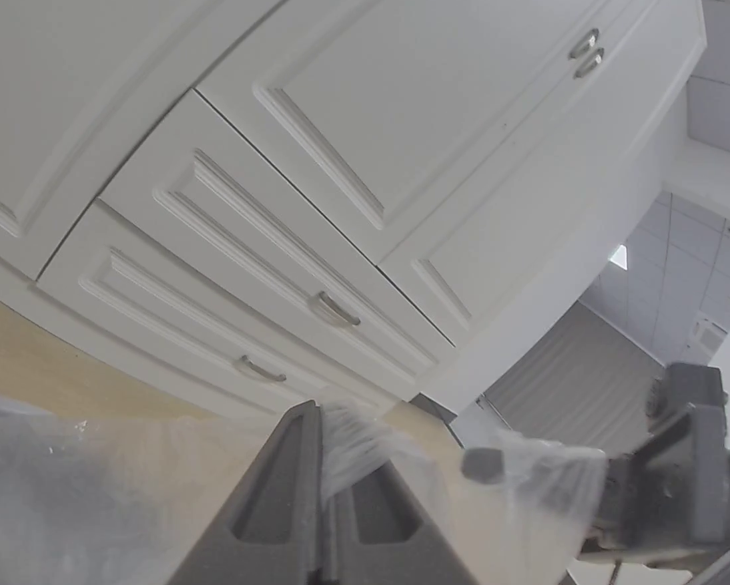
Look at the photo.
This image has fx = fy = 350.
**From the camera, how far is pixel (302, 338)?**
60.2 cm

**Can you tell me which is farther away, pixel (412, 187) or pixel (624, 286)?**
Pixel (624, 286)

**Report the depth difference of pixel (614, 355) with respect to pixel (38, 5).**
499.8 cm

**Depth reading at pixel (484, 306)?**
81.2 cm

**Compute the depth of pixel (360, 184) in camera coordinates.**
49.3 cm

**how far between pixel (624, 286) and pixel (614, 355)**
148.5 cm

